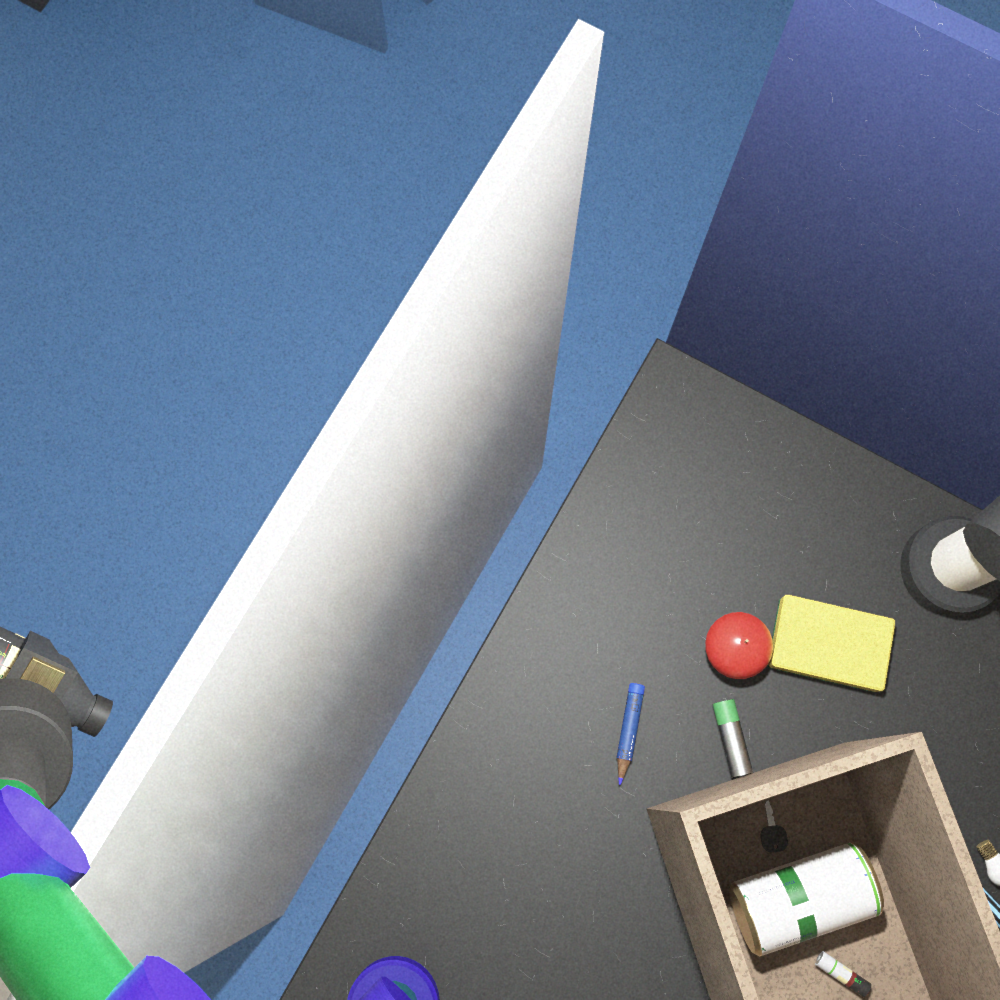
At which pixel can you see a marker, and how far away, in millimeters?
(629,728), 1176 millimeters

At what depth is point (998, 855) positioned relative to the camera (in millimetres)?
1147

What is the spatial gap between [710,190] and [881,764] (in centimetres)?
133.2

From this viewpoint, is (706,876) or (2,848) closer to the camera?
(2,848)

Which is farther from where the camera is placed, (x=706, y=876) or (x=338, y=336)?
(x=338, y=336)

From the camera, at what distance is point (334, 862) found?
6.241 ft

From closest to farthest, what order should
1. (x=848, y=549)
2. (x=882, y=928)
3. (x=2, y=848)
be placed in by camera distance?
(x=2, y=848) < (x=882, y=928) < (x=848, y=549)

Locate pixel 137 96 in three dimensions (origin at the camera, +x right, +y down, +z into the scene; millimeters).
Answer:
(-637, -709, 2195)

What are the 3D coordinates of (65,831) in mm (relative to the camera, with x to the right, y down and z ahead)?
(-232, 177, 666)

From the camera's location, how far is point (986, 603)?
1186 millimetres

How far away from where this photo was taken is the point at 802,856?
45.72 inches

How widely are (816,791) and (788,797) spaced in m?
0.03

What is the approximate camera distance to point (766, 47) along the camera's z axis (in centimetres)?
222.1

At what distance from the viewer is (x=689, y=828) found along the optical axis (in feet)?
3.14

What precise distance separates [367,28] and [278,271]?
1.484 feet

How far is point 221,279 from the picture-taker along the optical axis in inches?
83.36

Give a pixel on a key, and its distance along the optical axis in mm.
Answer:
[773,833], 1162 mm

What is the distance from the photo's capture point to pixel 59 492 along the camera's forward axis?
203.2 cm

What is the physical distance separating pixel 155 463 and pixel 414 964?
1150 millimetres
